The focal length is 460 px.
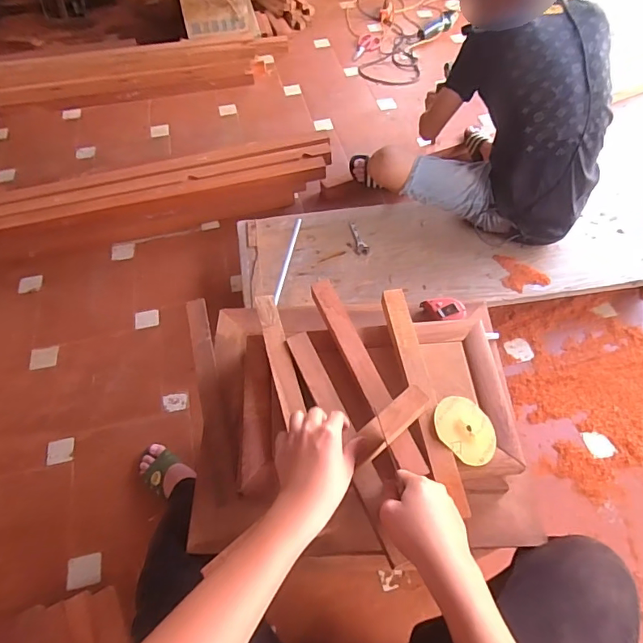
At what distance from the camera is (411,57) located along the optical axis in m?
2.31

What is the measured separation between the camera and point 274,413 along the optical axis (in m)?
0.66

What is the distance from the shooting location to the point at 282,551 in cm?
43.0

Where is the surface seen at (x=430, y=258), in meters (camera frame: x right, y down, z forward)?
(0.319, -0.184, 1.358)

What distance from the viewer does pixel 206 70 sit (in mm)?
2247

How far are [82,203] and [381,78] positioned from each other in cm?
146.9

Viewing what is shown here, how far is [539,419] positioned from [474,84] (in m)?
0.94

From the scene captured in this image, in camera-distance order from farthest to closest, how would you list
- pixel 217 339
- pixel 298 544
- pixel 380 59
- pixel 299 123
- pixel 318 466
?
pixel 380 59, pixel 299 123, pixel 217 339, pixel 318 466, pixel 298 544

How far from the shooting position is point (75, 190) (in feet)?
5.59

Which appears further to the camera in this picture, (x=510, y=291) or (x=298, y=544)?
(x=510, y=291)

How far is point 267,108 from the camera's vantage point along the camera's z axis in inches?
82.74

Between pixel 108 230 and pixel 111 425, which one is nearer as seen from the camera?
pixel 111 425

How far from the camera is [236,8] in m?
2.37

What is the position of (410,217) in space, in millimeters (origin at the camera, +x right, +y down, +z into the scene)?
(285, -331, 1475)

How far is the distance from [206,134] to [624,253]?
164.7cm

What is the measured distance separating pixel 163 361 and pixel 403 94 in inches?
63.59

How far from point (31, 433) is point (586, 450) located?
1.47 m

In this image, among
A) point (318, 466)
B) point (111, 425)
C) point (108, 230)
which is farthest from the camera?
point (108, 230)

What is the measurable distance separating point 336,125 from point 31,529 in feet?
5.91

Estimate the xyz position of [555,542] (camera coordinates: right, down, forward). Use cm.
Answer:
(29.7, 28.2, 59.0)

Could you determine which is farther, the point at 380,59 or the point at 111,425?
the point at 380,59

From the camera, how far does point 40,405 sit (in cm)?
131.3

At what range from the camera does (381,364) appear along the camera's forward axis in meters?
0.68
